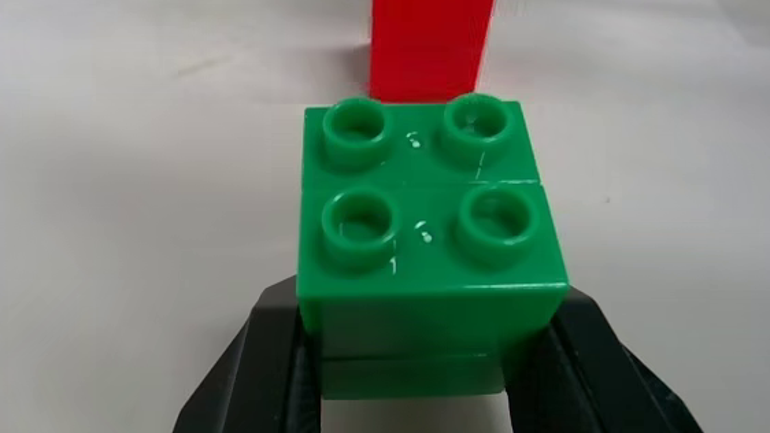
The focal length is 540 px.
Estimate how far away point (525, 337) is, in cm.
7.5
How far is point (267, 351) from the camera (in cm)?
7.2
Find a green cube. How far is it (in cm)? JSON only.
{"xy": [430, 261], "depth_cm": 6.9}
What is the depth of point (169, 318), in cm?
10.9
